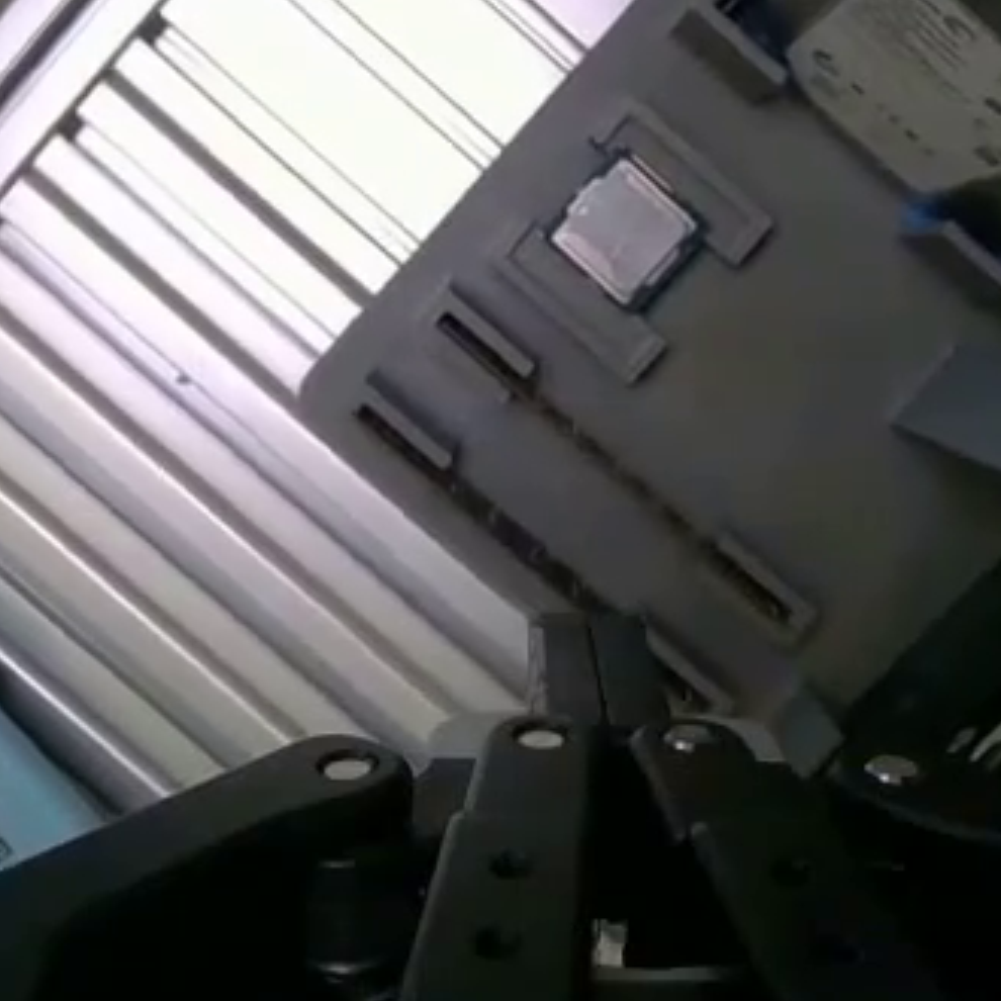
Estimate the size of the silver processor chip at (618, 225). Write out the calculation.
Actual size ≈ 3.5 cm
Endpoints: (581, 188), (665, 272)
Size in pixels = sqrt((665 - 581)^2 + (272 - 188)^2) = 119 px
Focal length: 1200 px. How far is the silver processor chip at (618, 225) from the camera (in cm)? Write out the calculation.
Depth = focal length * actual size / size in pixels = 1200 * 3.5 / 119 = 35.3 cm
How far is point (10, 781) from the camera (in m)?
0.349
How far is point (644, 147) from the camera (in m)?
0.353
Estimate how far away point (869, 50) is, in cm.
29.0
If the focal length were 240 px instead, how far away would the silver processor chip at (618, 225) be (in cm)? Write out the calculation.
Depth = focal length * actual size / size in pixels = 240 * 3.5 / 119 = 7.1 cm
